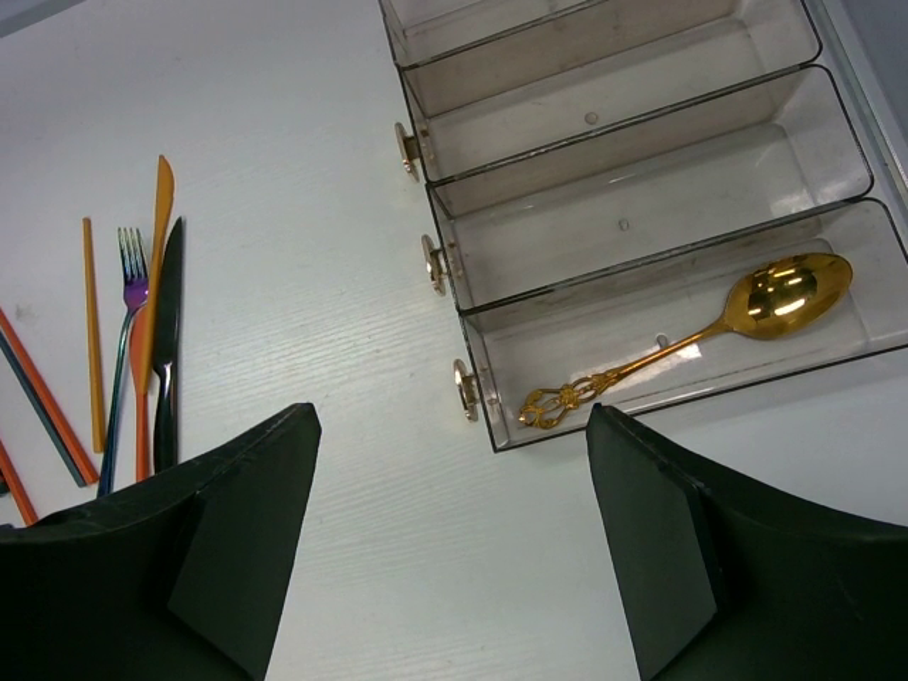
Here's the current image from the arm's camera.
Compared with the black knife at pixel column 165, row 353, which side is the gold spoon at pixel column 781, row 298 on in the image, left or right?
right

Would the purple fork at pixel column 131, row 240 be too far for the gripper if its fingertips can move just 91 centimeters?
Nope

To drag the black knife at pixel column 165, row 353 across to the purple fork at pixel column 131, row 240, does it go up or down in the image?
up

